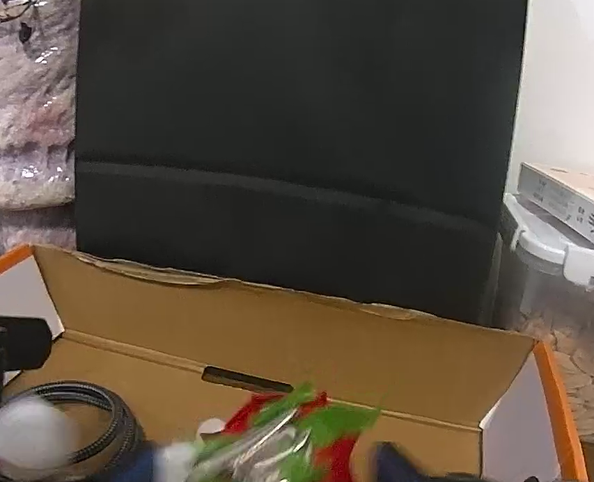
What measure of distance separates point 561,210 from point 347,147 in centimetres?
12.5

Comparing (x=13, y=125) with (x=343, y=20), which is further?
(x=13, y=125)

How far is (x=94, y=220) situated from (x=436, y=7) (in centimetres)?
23.3

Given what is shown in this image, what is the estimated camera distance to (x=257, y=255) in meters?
0.29

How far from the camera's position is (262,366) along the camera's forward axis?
29.9cm

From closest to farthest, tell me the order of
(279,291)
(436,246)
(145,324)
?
(436,246) → (279,291) → (145,324)

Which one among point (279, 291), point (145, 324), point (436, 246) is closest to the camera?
point (436, 246)

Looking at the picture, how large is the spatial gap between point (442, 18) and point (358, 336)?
169 millimetres

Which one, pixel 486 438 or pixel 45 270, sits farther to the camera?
pixel 45 270

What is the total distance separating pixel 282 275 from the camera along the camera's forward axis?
0.29 meters

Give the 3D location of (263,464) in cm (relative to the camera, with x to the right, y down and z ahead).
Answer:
(-0.9, 5.9, 12.7)

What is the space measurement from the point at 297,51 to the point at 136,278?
162mm

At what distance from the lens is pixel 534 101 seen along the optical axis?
1.057 feet

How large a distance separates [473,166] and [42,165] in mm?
259

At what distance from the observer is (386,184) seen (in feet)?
0.84

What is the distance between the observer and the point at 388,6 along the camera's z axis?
0.23m

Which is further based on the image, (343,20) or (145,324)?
(145,324)

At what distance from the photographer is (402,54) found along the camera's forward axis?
0.760ft

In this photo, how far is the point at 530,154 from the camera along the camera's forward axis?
33.3 cm

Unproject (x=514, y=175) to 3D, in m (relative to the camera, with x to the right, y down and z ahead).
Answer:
(0.149, -0.049, 0.333)

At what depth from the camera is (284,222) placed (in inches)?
10.94

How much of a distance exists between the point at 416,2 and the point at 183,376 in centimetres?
24.8

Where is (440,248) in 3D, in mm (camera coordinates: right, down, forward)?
(72, 2, 254)
